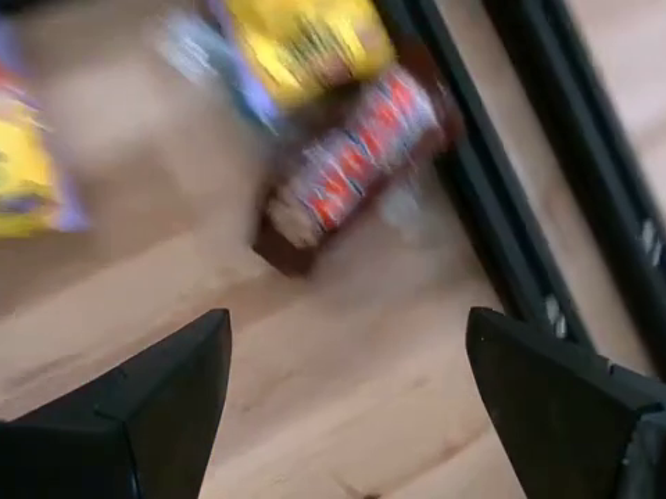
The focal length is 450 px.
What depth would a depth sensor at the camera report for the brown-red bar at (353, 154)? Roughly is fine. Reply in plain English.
The camera is 16 cm from the brown-red bar at (353, 154).
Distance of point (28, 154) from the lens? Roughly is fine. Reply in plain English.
Around 15 cm.
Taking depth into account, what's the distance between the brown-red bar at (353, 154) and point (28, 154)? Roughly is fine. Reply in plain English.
Straight line: 11 cm.
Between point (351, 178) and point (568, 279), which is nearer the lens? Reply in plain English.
I'd say point (351, 178).
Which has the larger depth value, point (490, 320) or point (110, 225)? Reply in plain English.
That's point (110, 225).
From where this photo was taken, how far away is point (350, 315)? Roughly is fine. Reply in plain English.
Depth: 18 cm.
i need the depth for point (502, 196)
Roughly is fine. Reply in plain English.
18 cm or so.
